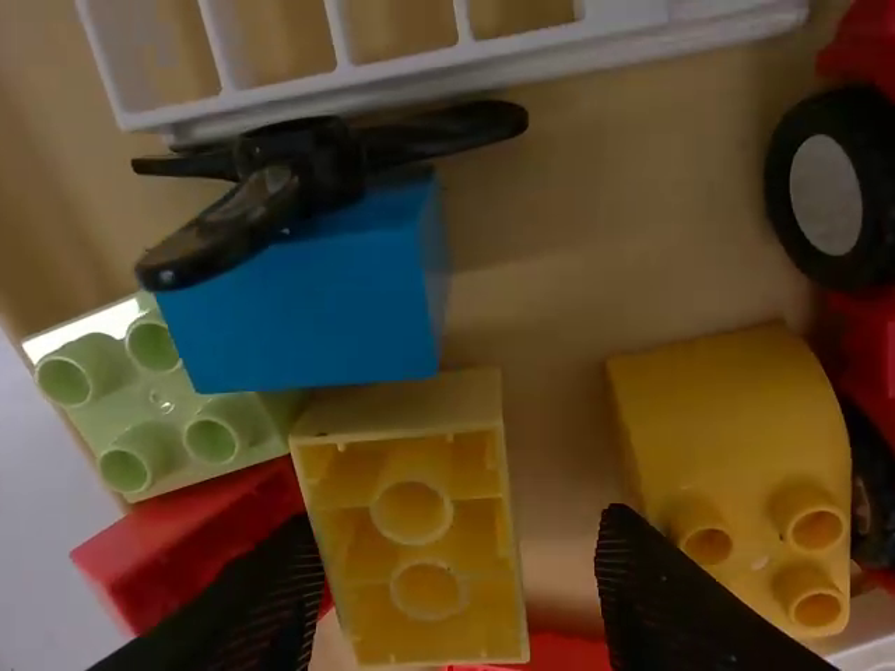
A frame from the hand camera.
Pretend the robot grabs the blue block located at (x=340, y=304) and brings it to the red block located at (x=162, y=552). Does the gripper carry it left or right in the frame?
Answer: Left.
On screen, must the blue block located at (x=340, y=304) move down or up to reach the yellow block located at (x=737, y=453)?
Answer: Down.
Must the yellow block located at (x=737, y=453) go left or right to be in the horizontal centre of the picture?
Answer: Left.
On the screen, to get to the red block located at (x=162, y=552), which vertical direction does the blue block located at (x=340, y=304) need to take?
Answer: Down.
